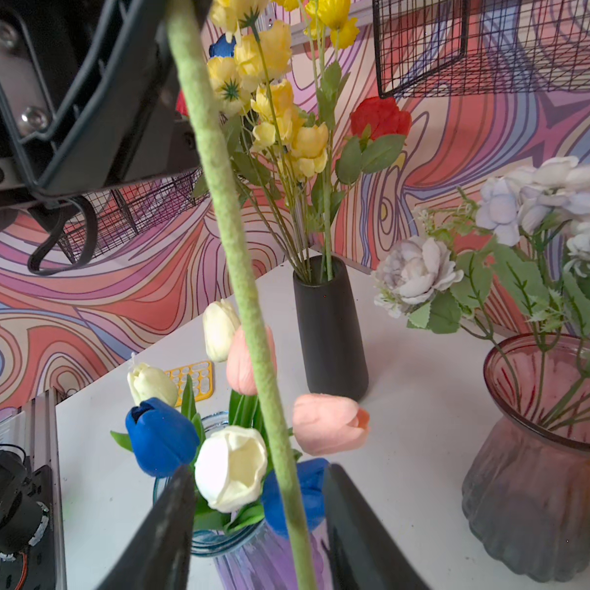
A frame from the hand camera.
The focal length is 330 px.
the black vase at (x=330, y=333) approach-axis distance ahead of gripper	31.8 centimetres
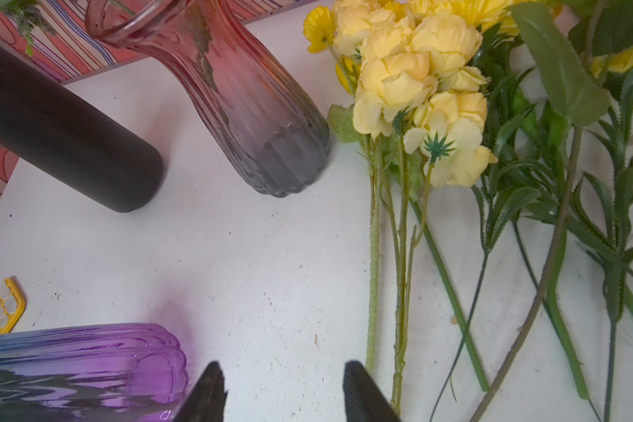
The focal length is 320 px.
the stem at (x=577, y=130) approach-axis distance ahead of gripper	14.9 centimetres
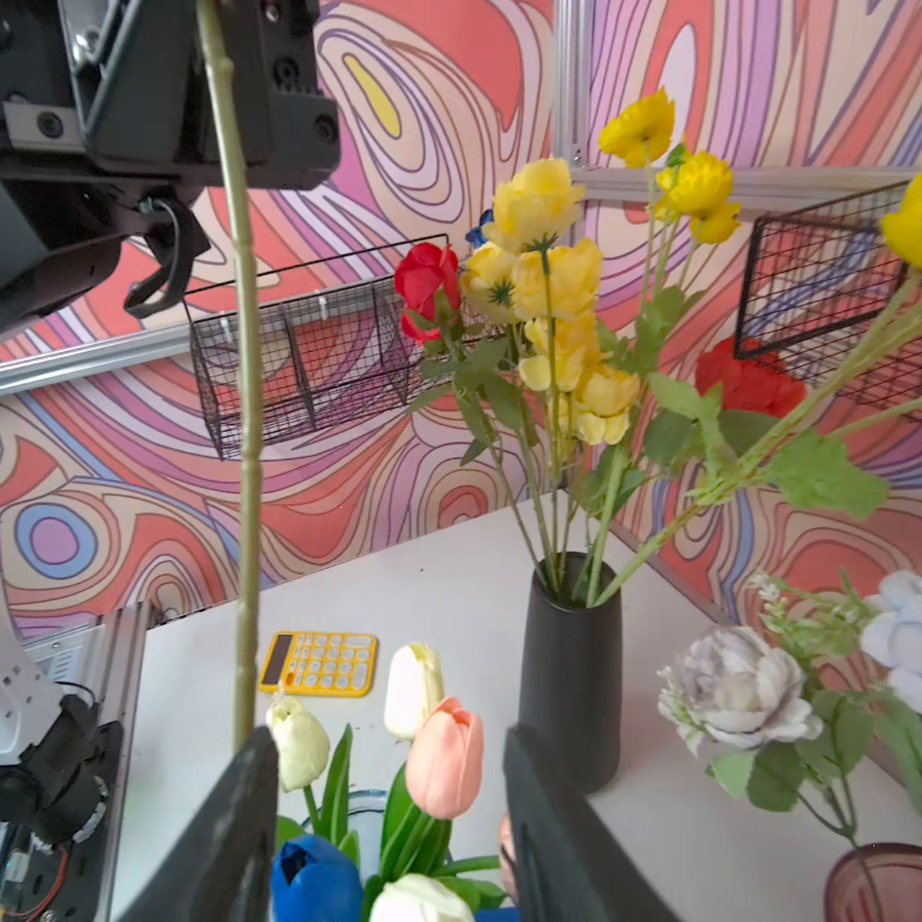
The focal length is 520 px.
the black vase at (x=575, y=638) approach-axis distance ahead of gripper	25.6 centimetres
